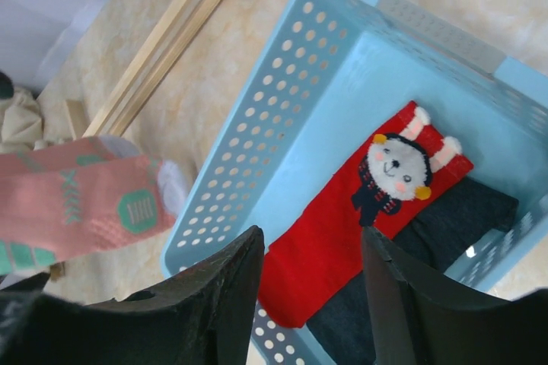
Prompt: In 3D, how far are the fingertips from the red sock? I need it in centimeters. Roughly is fine. Spell it out.
Response: Sixteen centimetres.

